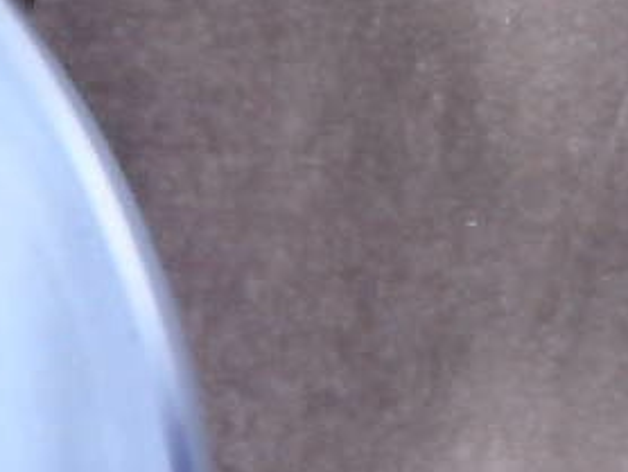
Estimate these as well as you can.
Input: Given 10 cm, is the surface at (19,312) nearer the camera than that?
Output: No
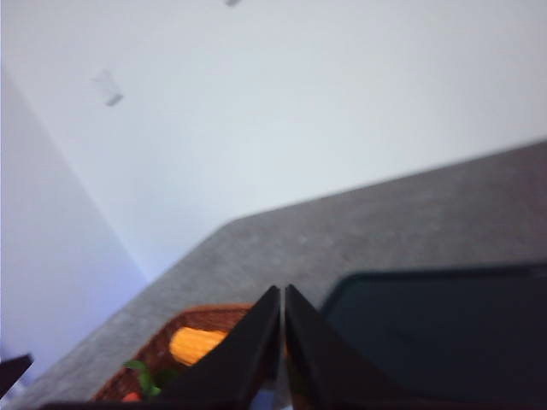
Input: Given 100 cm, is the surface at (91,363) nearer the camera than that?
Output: Yes
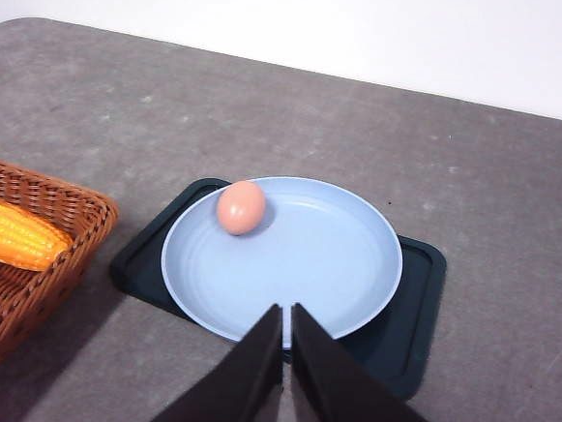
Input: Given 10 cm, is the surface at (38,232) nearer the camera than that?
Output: No
